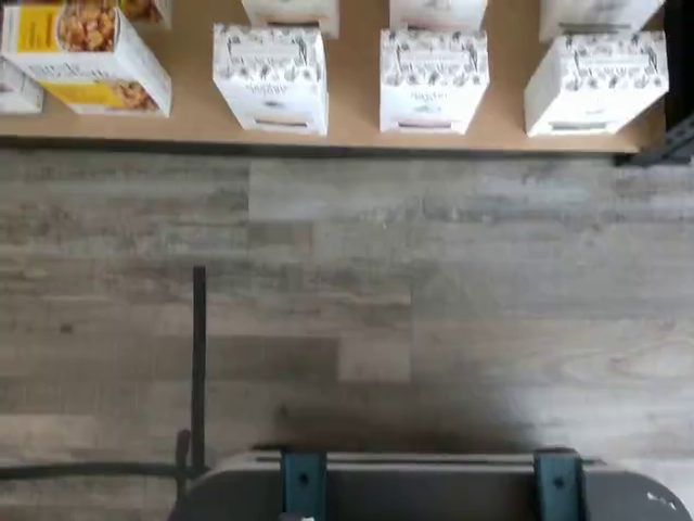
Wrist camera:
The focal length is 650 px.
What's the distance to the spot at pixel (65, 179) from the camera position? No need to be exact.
100 centimeters
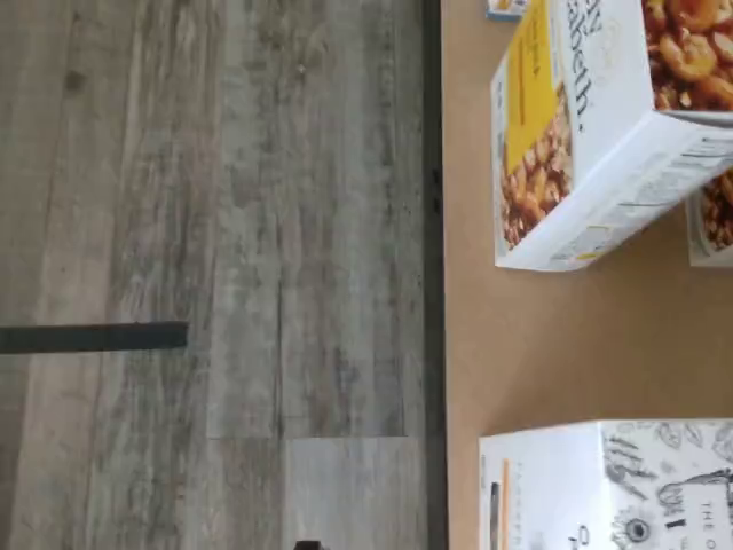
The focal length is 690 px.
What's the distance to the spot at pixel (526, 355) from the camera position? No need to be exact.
42 centimeters
